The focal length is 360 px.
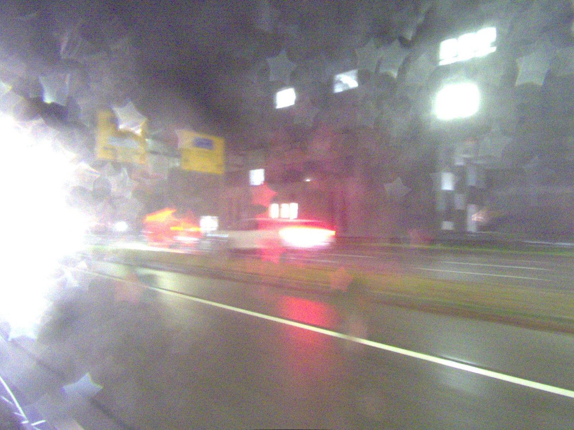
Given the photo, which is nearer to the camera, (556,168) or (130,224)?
(556,168)

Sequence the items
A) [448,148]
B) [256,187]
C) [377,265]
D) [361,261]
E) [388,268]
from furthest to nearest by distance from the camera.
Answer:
1. [256,187]
2. [448,148]
3. [361,261]
4. [377,265]
5. [388,268]

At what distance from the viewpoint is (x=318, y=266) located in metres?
10.8

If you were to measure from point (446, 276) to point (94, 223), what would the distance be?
70246mm

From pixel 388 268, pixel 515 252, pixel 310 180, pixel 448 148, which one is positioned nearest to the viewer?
pixel 388 268

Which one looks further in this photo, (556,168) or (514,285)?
(556,168)

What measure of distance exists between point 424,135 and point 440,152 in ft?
5.79

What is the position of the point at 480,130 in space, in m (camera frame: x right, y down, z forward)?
(13.80, -5.85, 25.18)

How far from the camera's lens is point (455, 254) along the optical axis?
18.2m

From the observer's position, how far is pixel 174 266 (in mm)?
10332

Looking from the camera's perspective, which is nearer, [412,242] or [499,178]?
[412,242]

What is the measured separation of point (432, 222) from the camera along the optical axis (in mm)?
27306

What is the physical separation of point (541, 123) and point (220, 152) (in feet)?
74.4

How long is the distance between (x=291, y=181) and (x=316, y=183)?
3.34 m

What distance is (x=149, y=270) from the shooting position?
10707 millimetres

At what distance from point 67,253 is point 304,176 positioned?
23.9 m

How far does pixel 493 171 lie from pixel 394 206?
19.2 metres

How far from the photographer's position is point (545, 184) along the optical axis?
37.4 meters

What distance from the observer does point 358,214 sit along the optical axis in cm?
3141

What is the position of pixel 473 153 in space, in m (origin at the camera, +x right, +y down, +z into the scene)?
(16.14, -5.15, 30.73)

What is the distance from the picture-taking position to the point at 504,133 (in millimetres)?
24292

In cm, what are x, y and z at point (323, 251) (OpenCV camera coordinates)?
(111, 106, 1083)

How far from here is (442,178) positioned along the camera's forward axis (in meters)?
27.7
